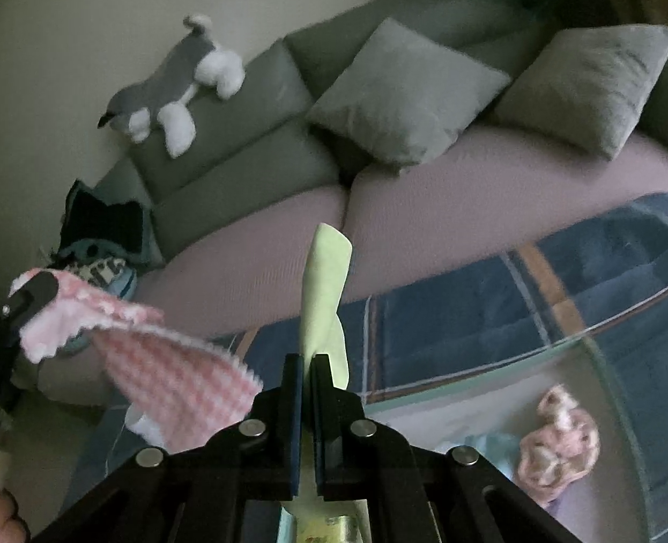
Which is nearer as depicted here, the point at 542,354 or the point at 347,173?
the point at 542,354

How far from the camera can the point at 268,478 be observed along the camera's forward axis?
0.209 ft

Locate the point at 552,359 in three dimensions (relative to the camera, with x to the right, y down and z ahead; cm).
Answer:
(19.9, 7.7, 24.2)

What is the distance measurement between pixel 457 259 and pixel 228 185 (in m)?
0.821

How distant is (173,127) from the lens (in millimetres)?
963

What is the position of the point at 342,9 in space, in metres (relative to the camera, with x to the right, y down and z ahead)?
(0.059, -0.925, 0.896)

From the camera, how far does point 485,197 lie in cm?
49.5

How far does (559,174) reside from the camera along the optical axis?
1.439 ft

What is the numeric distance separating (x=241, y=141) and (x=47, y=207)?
55.67 inches

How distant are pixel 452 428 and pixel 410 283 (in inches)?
9.00

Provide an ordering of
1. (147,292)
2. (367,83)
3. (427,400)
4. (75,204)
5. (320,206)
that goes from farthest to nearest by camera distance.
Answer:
1. (75,204)
2. (147,292)
3. (320,206)
4. (367,83)
5. (427,400)

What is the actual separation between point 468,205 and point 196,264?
2.473ft

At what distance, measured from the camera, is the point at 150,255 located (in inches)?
45.21

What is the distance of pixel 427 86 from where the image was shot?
651mm

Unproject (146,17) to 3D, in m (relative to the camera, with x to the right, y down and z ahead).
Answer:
(-0.735, -1.062, 0.890)

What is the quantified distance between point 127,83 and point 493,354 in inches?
61.39

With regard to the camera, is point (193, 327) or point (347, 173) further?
point (347, 173)

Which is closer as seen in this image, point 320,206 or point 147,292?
point 320,206

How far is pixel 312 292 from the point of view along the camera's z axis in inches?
5.60

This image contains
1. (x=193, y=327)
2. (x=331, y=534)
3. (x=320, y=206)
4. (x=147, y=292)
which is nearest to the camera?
(x=331, y=534)

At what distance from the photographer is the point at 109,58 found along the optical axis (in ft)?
3.185

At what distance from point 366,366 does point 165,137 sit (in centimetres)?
112.9

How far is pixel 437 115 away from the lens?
0.649 metres
